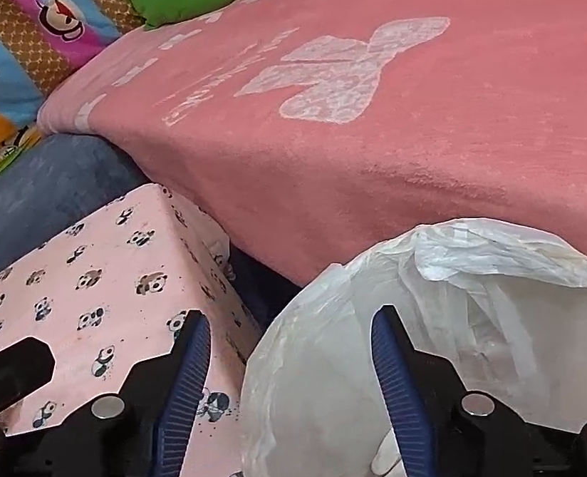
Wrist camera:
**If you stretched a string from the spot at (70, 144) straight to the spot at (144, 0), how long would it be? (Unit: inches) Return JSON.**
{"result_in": 21.7}

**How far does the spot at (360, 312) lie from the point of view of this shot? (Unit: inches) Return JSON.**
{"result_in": 12.7}

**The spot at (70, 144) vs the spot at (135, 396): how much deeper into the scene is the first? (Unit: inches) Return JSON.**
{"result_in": 30.5}

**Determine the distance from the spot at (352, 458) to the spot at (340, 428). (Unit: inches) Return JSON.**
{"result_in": 1.8}

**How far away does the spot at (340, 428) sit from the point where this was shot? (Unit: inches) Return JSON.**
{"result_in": 13.9}

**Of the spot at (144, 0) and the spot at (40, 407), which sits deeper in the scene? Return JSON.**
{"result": "spot at (144, 0)"}

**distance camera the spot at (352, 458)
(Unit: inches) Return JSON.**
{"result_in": 14.6}

